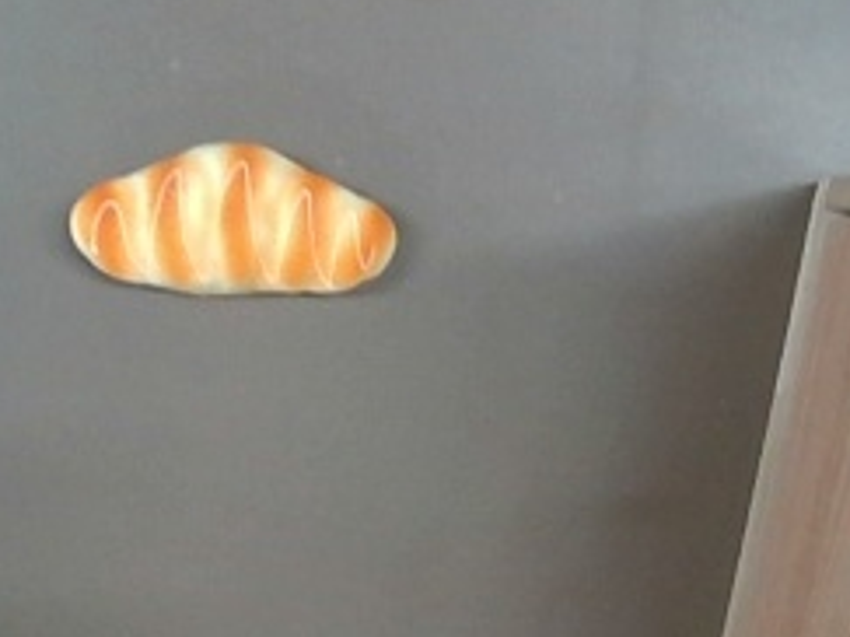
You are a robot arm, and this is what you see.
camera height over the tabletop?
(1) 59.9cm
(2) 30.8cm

1

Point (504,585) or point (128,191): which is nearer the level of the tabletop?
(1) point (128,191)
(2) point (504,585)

2

